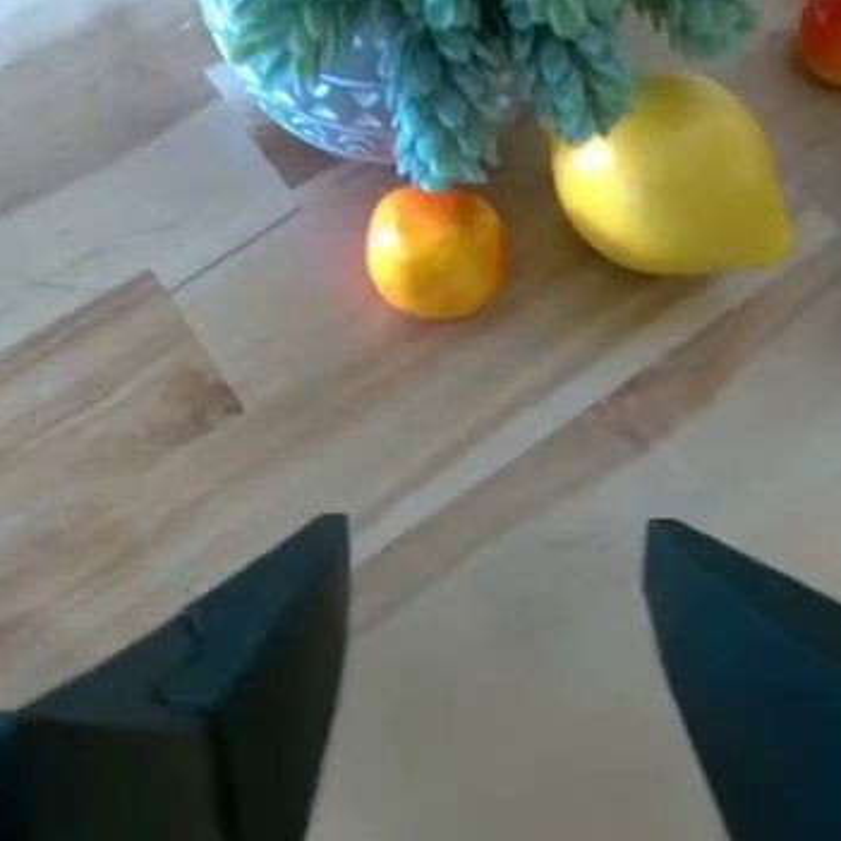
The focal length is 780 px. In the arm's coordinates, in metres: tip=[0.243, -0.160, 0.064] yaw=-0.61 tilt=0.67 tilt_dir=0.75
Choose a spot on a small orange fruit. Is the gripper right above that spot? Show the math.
Small orange fruit: pixel (437, 250)
Spot straight below the gripper: (419, 591)
Offset right in the picture ≈ 0.000 m
Offset up in the picture ≈ 0.072 m
Picture right, in the arm's axes = (cos(yaw), sin(yaw)) = (cos(-0.61), sin(-0.61)) = (0.820, -0.573)
Picture up, in the arm's axes = (-sin(yaw), cos(yaw)) = (0.573, 0.820)
Move = offset right * picture right + offset up * picture up = 0.000 * (0.820, -0.573) + 0.072 * (0.573, 0.820) = (0.041, 0.059) m
Target = tip + move = (0.243, -0.160) + (0.041, 0.059) = (0.284, -0.101) m
Length of the move = sqrt(0.041^2 + 0.059^2) = 0.072 m
Lined up (within 0.02 m)? 0.072 >= 0.02, so no
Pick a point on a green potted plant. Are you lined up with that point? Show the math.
Green potted plant: pixel (468, 37)
Spot straight below the gripper: (419, 591)
Offset right in the picture ≈ -0.002 m
Offset up in the picture ≈ 0.087 m
Picture right, in the arm's axes = (cos(yaw), sin(yaw)) = (cos(-0.61), sin(-0.61)) = (0.820, -0.573)
Picture up, in the arm's axes = (-sin(yaw), cos(yaw)) = (0.573, 0.820)
Move = offset right * picture right + offset up * picture up = -0.002 * (0.820, -0.573) + 0.087 * (0.573, 0.820) = (0.048, 0.072) m
Target = tip + move = (0.243, -0.160) + (0.048, 0.072) = (0.291, -0.088) m
Length of the move = sqrt(0.048^2 + 0.072^2) = 0.087 m
Lined up (within 0.02 m)? 0.087 >= 0.02, so no
